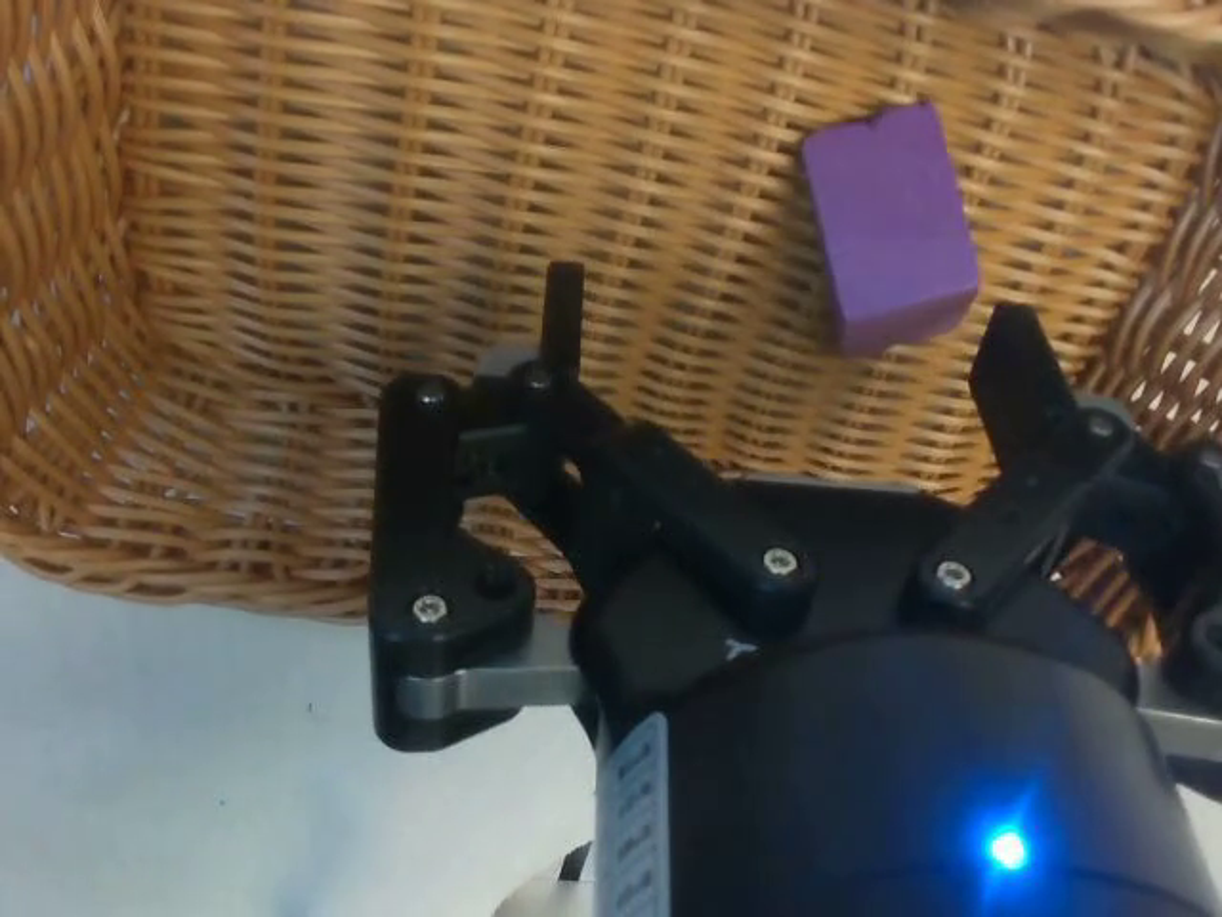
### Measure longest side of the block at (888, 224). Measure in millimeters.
About 53 millimeters.

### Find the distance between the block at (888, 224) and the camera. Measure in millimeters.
About 249 millimeters.

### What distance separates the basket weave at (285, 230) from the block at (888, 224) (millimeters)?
About 133 millimeters.

